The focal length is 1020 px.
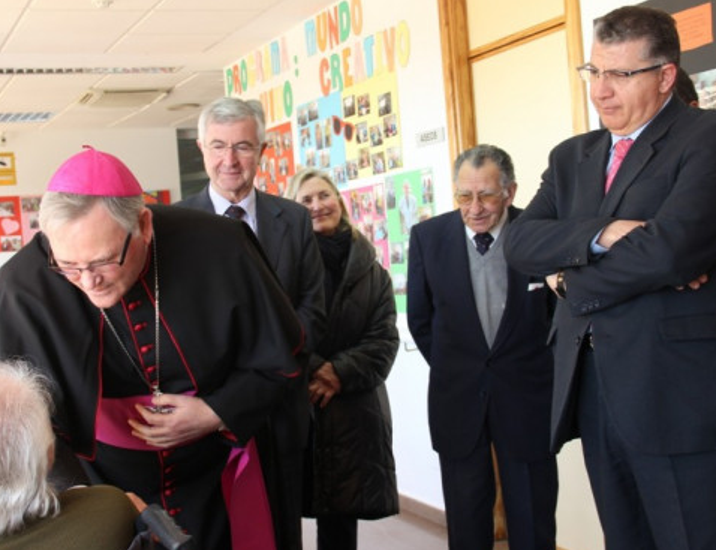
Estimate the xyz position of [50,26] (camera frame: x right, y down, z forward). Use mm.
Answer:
(-1986, -1604, 6581)

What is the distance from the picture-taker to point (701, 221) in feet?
7.24

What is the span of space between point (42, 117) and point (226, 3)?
498cm

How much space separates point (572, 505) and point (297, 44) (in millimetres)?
3835

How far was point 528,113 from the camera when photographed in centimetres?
464

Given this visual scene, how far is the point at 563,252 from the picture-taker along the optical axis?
242 cm

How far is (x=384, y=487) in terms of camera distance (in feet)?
11.9

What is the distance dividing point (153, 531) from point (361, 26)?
4.78 meters

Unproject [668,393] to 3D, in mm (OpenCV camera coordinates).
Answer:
(683, 260, 2249)

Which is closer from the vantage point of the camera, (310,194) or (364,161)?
(310,194)

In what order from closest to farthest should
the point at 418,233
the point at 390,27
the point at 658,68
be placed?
the point at 658,68 → the point at 418,233 → the point at 390,27

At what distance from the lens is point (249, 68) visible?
25.9 feet

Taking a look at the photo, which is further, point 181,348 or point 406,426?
point 406,426

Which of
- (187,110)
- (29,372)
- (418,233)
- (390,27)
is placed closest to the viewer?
(29,372)

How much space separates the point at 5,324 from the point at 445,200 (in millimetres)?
3420

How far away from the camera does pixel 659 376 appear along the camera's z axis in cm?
225

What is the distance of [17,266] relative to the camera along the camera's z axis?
2099mm

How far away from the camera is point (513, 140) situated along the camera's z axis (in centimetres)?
476

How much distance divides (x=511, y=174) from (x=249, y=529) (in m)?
1.63

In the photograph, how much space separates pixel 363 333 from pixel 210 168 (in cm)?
88

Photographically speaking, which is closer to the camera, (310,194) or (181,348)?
(181,348)

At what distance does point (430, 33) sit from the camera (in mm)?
5264

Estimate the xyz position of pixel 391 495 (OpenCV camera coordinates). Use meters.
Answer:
(0.12, 0.79, 3.67)
